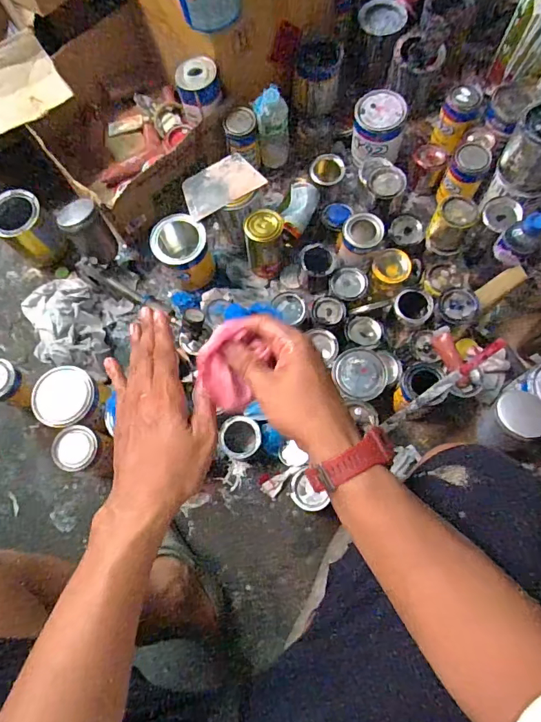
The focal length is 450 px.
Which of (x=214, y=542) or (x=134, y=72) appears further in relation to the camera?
(x=134, y=72)

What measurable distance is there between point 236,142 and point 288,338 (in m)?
0.691

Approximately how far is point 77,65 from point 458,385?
1.043 metres

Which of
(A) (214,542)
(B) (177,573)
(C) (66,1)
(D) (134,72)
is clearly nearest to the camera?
(B) (177,573)

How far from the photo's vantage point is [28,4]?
895 mm

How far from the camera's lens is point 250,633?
29.17 inches

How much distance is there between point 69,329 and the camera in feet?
2.921

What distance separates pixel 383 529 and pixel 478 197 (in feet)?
2.634

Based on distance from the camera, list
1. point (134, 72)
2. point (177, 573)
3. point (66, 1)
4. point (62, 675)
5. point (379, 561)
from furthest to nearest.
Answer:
point (134, 72) → point (66, 1) → point (177, 573) → point (379, 561) → point (62, 675)

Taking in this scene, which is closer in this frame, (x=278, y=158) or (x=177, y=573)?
(x=177, y=573)

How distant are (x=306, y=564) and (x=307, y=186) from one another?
2.395ft

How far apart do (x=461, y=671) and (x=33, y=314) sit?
94.6cm

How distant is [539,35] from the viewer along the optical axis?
0.885m

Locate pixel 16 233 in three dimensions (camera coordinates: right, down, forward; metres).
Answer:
(-0.505, -0.253, 0.890)

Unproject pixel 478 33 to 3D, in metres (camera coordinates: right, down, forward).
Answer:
(0.519, -0.816, 1.117)

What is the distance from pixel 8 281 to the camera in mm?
985

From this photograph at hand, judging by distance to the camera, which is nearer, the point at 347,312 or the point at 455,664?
the point at 455,664

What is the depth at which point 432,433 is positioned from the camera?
2.767 feet

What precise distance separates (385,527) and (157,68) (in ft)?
3.896

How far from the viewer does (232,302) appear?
879mm

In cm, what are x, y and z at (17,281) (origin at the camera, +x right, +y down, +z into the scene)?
(-55.3, -17.4, 97.9)

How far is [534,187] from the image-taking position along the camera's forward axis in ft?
2.686

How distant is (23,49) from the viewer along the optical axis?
0.933m
